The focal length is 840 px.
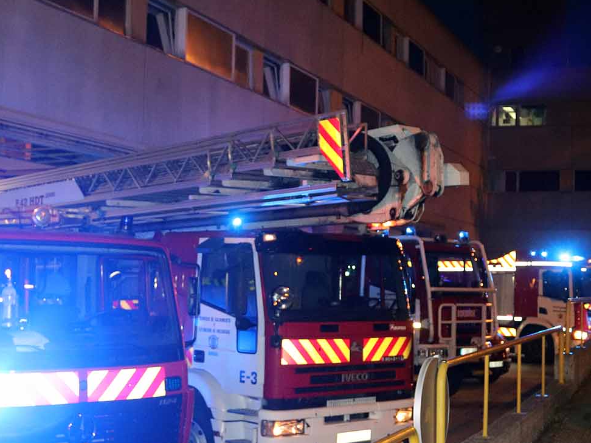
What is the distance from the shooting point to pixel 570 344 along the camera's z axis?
533 inches

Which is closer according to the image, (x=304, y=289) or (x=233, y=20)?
(x=304, y=289)

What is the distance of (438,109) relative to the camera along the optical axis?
3230cm

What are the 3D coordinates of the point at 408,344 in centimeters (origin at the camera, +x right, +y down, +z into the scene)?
(114, 126, 862)

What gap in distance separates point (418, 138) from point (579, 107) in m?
35.6

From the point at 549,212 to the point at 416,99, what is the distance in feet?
44.6

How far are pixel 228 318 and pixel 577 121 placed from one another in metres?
35.7

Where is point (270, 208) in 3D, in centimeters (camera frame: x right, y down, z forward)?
(-24, -12, 811)

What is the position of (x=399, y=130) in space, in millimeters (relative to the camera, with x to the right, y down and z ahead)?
(855, -750, 7083)

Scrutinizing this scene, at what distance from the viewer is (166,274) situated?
20.4 feet

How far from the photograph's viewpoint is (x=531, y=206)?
40.5 m

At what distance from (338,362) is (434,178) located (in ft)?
6.55

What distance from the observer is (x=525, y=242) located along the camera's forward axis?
40.5 meters

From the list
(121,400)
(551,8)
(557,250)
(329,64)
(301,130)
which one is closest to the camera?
(121,400)

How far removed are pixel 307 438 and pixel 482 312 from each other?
605cm

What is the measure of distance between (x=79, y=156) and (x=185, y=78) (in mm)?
2598

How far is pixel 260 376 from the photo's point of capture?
7.54 metres

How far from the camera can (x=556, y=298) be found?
16.5 meters

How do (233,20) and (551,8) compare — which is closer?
(233,20)

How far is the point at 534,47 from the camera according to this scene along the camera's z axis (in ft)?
141

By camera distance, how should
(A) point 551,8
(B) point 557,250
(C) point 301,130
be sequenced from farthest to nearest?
(A) point 551,8 → (B) point 557,250 → (C) point 301,130

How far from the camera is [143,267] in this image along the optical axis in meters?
6.10

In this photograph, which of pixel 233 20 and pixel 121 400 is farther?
pixel 233 20
